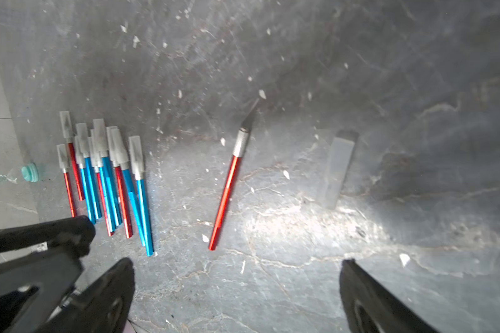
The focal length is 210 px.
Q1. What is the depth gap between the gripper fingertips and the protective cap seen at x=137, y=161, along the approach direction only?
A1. about 0.148 meters

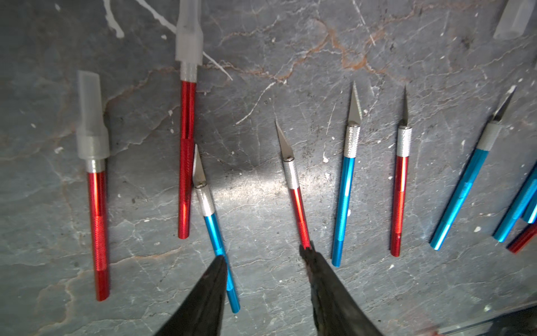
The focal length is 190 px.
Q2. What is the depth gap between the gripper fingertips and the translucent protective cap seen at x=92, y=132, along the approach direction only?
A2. about 0.027 meters

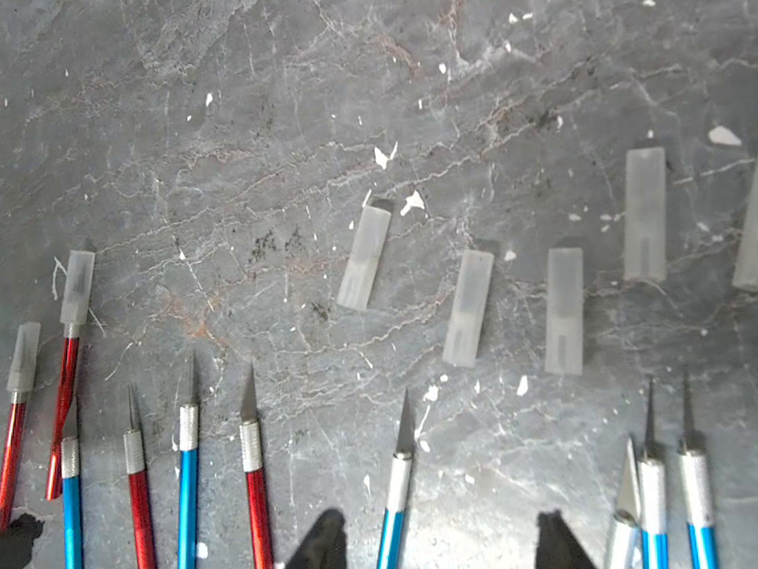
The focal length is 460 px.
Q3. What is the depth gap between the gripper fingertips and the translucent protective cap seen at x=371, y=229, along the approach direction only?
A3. about 0.114 meters

